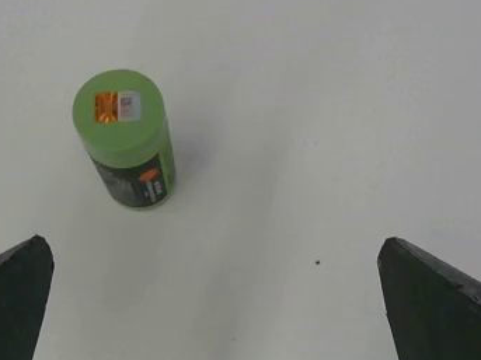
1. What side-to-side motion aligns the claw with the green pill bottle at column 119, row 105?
left: 55 millimetres
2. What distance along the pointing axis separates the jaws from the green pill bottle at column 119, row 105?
139 millimetres
